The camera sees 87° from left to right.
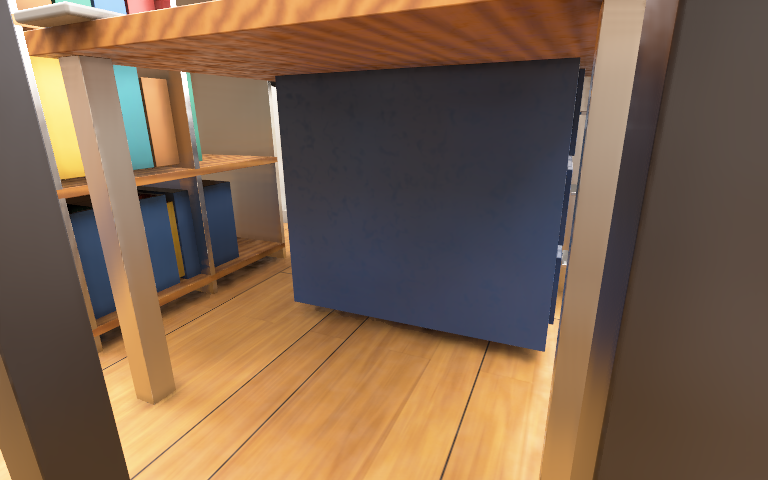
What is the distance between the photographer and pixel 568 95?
33.46 inches

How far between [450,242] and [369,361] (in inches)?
15.17

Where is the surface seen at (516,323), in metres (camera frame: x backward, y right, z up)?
(-1.036, 0.340, -0.214)

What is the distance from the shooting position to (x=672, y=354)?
12.7cm

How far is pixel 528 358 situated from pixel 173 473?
85.9 cm

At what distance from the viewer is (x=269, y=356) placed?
111.2 cm

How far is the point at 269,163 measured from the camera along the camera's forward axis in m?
1.71

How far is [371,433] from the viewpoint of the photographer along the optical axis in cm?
83.9

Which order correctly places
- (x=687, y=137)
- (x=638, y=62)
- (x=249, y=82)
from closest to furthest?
(x=687, y=137)
(x=638, y=62)
(x=249, y=82)

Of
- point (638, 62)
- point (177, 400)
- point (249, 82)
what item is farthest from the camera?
point (249, 82)

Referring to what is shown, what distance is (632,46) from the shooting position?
393mm

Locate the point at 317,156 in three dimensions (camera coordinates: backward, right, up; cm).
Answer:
(-113.8, -18.7, 23.5)

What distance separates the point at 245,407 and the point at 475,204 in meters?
0.72

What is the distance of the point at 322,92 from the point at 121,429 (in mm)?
915

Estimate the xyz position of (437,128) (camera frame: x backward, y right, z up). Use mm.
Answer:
(-980, 130, 271)

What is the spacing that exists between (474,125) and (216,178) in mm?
1386

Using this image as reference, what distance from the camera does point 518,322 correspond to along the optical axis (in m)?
1.03

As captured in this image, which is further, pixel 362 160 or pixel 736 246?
pixel 362 160

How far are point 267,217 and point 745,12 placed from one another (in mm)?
1852

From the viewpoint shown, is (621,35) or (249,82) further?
(249,82)

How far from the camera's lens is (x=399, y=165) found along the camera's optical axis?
104.6 cm

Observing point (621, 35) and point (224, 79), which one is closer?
point (621, 35)

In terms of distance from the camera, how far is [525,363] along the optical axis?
106.7cm
